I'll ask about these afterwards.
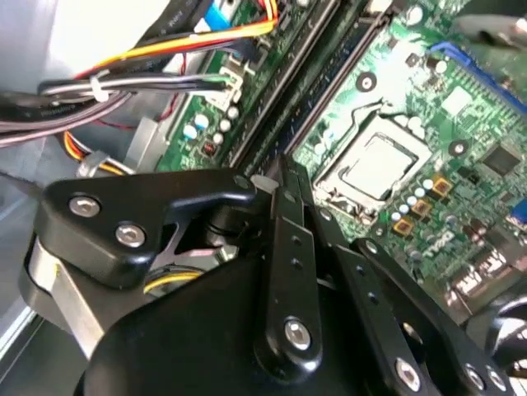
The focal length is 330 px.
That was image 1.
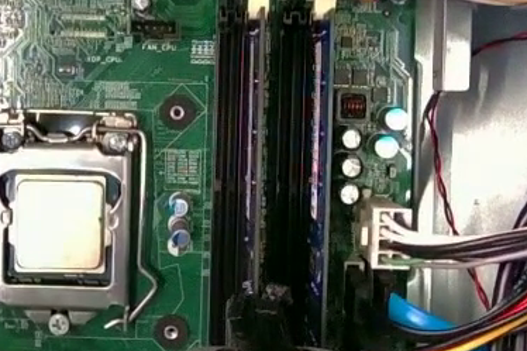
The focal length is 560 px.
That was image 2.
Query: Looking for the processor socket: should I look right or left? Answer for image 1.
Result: right
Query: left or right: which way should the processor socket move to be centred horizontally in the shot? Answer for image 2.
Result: right
